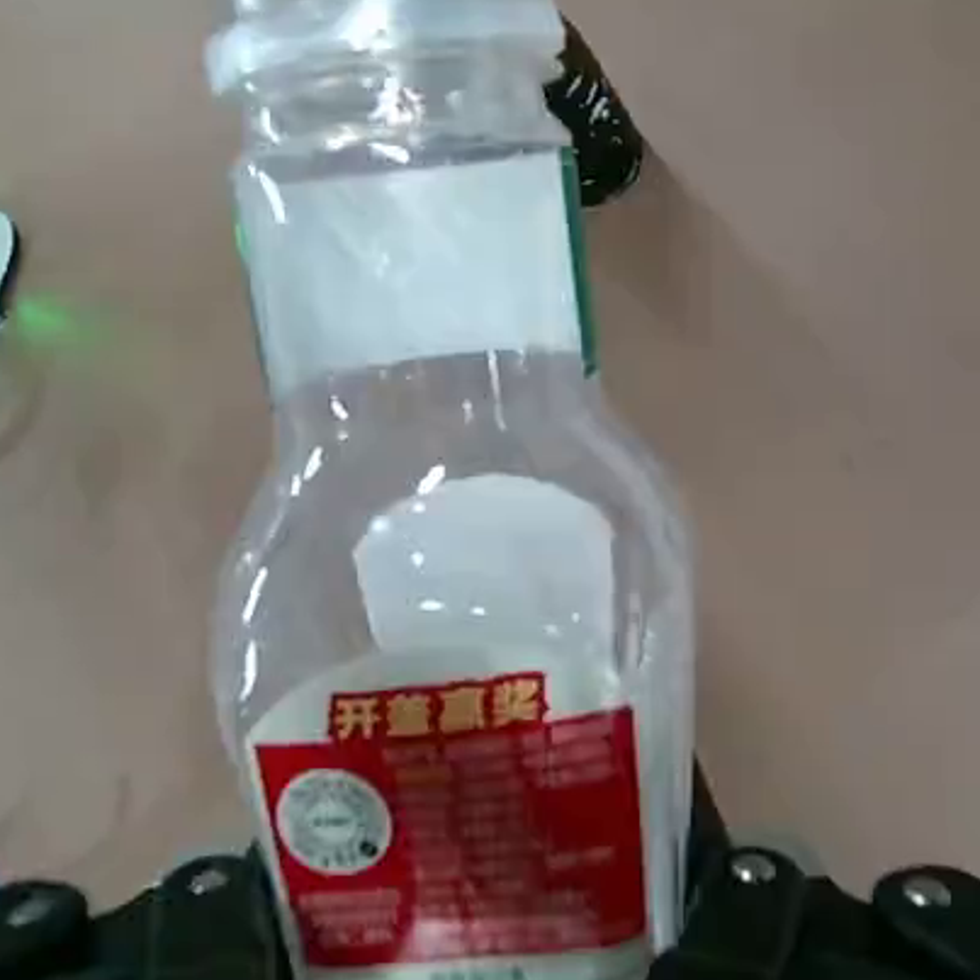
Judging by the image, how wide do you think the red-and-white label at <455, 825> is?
4.0 centimeters

